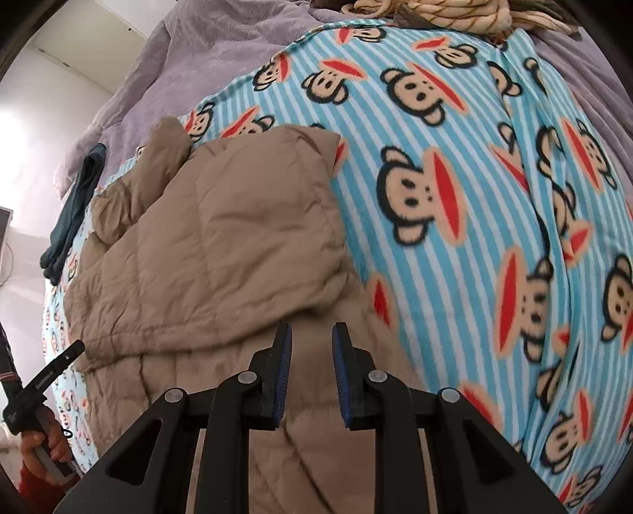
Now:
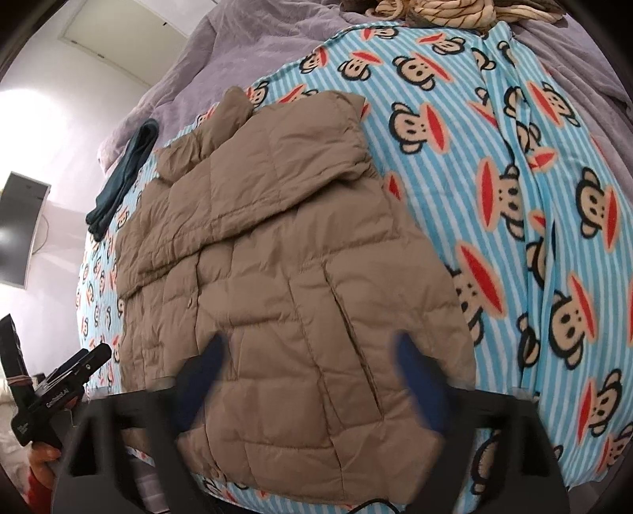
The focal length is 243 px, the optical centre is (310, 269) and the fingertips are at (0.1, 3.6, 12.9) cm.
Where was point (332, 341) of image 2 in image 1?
[301, 503]
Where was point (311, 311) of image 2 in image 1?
[275, 470]
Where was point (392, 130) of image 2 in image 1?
[382, 199]
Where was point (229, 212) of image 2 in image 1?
[160, 326]
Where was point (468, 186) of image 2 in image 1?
[486, 298]
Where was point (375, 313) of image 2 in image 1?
[345, 485]
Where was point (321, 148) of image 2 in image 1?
[271, 242]
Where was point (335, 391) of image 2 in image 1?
out of view
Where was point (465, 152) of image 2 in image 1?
[487, 239]
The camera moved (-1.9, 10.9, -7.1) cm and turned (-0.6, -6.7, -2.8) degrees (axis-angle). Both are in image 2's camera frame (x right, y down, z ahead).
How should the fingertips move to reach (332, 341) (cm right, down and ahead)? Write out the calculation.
In image 1: (301, 503)
Lens distortion: too large to triangulate
Depth by eye ~ 18.9 cm
Right of the camera ~ 1.8 cm
Down from the camera ~ 5.8 cm
Offset = (right, down, depth) - fingertips = (1.8, 5.8, 18.9) - (0.1, 3.6, 12.9) = (1.7, 2.2, 6.0) cm
Would the fingertips close on that exact spot? no
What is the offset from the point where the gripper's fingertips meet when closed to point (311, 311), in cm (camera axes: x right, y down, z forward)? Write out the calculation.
In image 1: (275, 470)
Lens distortion: too large to triangulate
Depth by eye ~ 20.6 cm
Right of the camera = (x - centre x) * depth / focal length = (311 - 310) * 20.6 / 243 = 0.1 cm
Down from the camera = (y - centre y) * depth / focal length = (311 - 269) * 20.6 / 243 = 3.6 cm
Offset = (right, down, depth) - fingertips = (0.1, 3.6, 20.6) - (0.1, 3.6, 12.9) = (0.0, 0.0, 7.7) cm
Would the fingertips close on that exact spot? no
